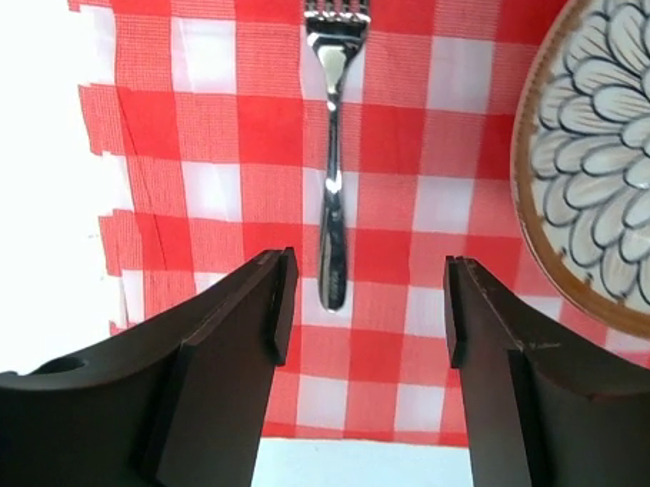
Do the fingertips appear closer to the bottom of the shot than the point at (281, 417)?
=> no
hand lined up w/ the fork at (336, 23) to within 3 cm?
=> yes
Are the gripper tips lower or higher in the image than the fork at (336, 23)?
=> lower
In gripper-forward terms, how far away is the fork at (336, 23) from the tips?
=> 12.2 cm
